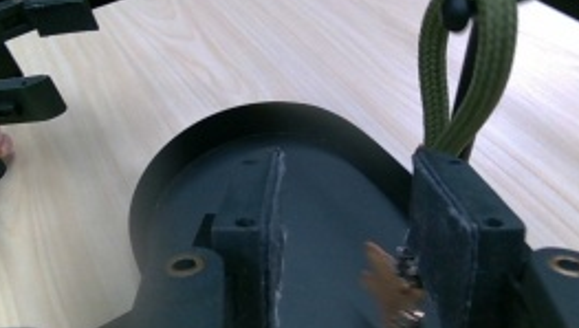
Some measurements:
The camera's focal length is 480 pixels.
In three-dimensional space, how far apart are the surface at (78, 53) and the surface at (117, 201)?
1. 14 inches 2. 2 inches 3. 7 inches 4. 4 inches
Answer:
3
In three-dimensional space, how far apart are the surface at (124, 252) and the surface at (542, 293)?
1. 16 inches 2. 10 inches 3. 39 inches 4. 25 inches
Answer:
2
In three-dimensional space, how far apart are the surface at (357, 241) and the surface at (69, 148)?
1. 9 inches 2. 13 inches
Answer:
1
